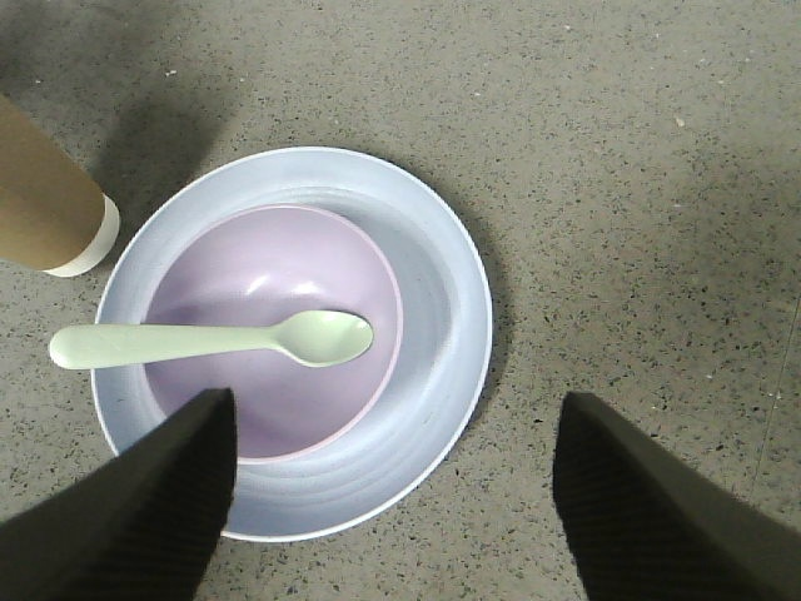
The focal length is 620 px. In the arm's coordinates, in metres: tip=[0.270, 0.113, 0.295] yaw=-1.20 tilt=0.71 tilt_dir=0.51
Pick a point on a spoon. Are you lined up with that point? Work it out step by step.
Spoon: pixel (321, 338)
Spot straight below the gripper: (437, 472)
Gap right in the image ~ -0.064 m
Gap up in the image ~ 0.070 m
Image right, in the arm's axes = (cos(yaw), sin(yaw)) = (cos(-1.20), sin(-1.20)) = (0.362, -0.932)
Image up, in the arm's axes = (-sin(yaw), cos(yaw)) = (0.932, 0.362)
Move = gap right * image right + gap up * image up = -0.064 * (0.362, -0.932) + 0.070 * (0.932, 0.362) = (0.042, 0.085) m
Target = tip + move = (0.270, 0.113) + (0.042, 0.085) = (0.312, 0.198) m
Distance to move = sqrt(0.042**2 + 0.085**2) = 0.095 m
Lined up (within 0.02 m)? 0.095 >= 0.02, so no
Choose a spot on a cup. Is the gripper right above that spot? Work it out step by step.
Cup: pixel (59, 224)
Spot straight below the gripper: (437, 472)
Gap right in the image ~ -0.202 m
Gap up in the image ~ 0.126 m
Image right, in the arm's axes = (cos(yaw), sin(yaw)) = (cos(-1.20), sin(-1.20)) = (0.362, -0.932)
Image up, in the arm's axes = (-sin(yaw), cos(yaw)) = (0.932, 0.362)
Move = gap right * image right + gap up * image up = -0.202 * (0.362, -0.932) + 0.126 * (0.932, 0.362) = (0.044, 0.234) m
Target = tip + move = (0.270, 0.113) + (0.044, 0.234) = (0.314, 0.347) m
Distance to move = sqrt(0.044**2 + 0.234**2) = 0.238 m
Lined up (within 0.02 m)? 0.238 >= 0.02, so no
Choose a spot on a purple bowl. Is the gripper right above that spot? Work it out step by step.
Purple bowl: pixel (273, 262)
Spot straight below the gripper: (437, 472)
Gap right in the image ~ -0.095 m
Gap up in the image ~ 0.115 m
Image right, in the arm's axes = (cos(yaw), sin(yaw)) = (cos(-1.20), sin(-1.20)) = (0.362, -0.932)
Image up, in the arm's axes = (-sin(yaw), cos(yaw)) = (0.932, 0.362)
Move = gap right * image right + gap up * image up = -0.095 * (0.362, -0.932) + 0.115 * (0.932, 0.362) = (0.073, 0.130) m
Target = tip + move = (0.270, 0.113) + (0.073, 0.130) = (0.343, 0.243) m
Distance to move = sqrt(0.073**2 + 0.130**2) = 0.149 m
Lined up (within 0.02 m)? 0.149 >= 0.02, so no
